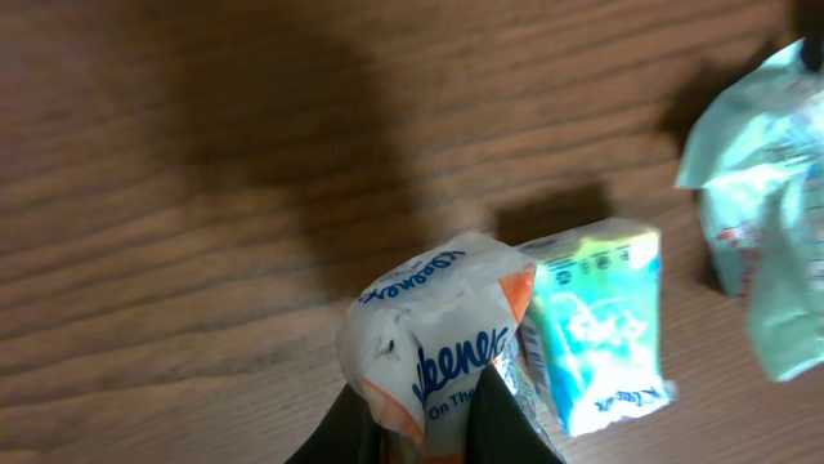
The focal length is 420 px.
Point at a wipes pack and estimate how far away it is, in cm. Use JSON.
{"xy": [433, 320], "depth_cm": 7.3}
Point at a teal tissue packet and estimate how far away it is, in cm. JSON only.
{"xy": [753, 156], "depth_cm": 14.2}
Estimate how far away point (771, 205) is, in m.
0.156
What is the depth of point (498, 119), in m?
0.160
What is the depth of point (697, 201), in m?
0.181
